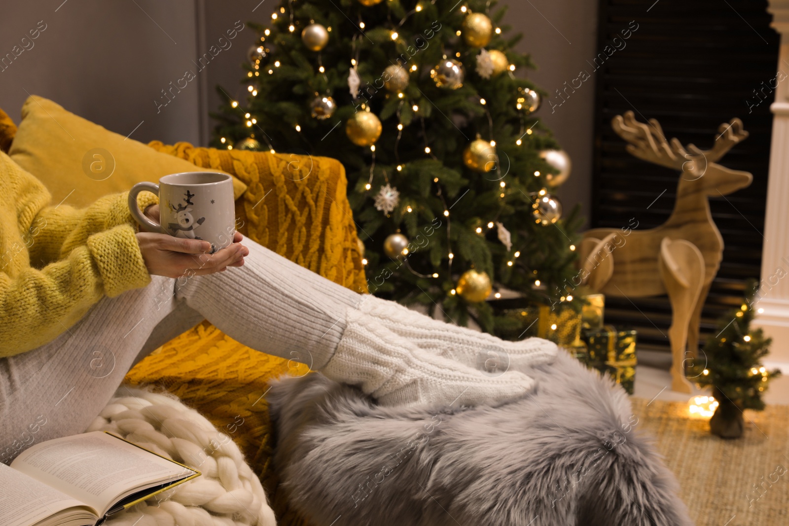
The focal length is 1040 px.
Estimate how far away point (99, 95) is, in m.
2.101
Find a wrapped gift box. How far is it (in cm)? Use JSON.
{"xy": [612, 353], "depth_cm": 216.8}
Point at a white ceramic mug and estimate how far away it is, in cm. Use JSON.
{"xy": [190, 206], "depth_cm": 110.5}
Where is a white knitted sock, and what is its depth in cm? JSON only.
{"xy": [411, 369], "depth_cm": 128.5}
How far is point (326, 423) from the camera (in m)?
1.274
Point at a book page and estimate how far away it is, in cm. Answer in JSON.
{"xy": [94, 468], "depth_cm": 111.2}
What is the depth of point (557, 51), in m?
2.528
